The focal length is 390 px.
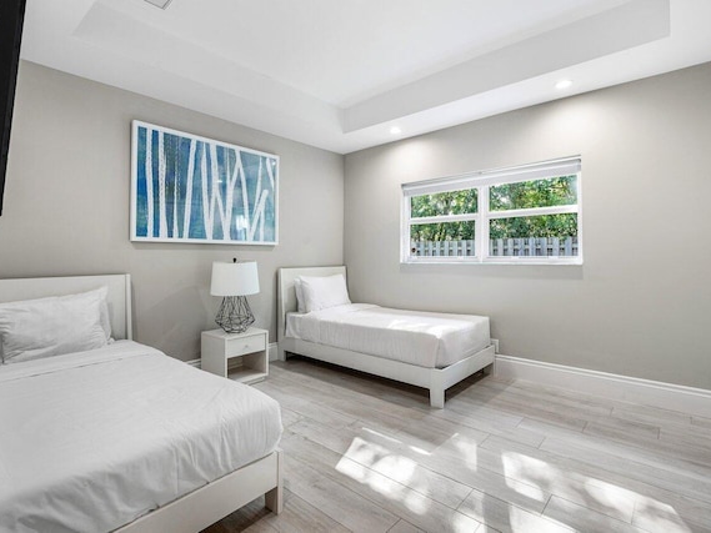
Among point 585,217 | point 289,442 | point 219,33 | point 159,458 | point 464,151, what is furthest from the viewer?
point 464,151

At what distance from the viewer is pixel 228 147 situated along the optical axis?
12.3 ft

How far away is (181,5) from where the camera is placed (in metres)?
2.50

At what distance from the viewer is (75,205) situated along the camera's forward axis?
282 cm

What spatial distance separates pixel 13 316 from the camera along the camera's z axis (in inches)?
87.9

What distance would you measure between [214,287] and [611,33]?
11.5ft

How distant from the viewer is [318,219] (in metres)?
4.73

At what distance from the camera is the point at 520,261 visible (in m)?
3.70

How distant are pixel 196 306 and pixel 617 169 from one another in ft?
12.5

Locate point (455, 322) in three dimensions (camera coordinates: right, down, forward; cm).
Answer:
(89, 51, 349)

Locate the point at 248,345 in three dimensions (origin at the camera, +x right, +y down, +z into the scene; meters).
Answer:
(-0.96, 0.70, 3.41)

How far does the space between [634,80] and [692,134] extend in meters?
0.60

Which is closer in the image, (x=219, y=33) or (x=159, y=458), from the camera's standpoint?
(x=159, y=458)

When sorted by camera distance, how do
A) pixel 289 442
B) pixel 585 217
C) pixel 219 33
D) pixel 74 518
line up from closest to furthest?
pixel 74 518, pixel 289 442, pixel 219 33, pixel 585 217

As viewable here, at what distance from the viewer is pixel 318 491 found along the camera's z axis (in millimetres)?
1889

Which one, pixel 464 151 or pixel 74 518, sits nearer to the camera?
pixel 74 518

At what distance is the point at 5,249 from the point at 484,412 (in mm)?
3532

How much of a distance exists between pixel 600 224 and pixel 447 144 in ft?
5.44

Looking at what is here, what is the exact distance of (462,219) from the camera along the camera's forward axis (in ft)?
13.6

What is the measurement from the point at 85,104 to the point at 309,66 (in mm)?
1788

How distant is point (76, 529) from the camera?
43.4 inches

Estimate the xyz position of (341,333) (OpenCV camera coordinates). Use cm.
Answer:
(-13, 64, 363)

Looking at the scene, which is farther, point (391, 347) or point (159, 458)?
point (391, 347)
